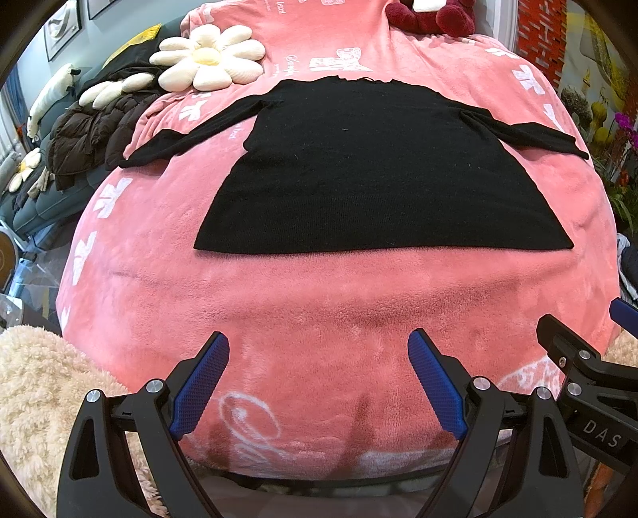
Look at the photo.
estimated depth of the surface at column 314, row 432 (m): 0.140
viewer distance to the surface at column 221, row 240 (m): 0.216
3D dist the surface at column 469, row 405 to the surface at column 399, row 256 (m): 0.140
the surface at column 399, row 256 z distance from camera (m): 0.189
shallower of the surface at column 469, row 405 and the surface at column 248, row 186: surface at column 469, row 405
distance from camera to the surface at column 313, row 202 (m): 0.219
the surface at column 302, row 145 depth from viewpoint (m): 0.265
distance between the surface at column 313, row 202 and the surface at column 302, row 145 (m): 0.096
